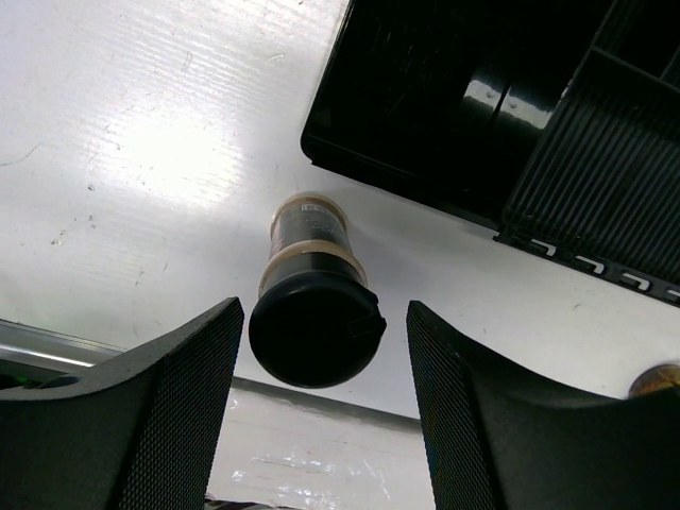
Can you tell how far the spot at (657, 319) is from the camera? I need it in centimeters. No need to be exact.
roughly 26 centimetres
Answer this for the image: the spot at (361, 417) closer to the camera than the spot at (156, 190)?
nope
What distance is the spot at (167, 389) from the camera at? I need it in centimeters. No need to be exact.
roughly 9 centimetres
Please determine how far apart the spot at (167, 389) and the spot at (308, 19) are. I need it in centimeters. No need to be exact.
roughly 16 centimetres
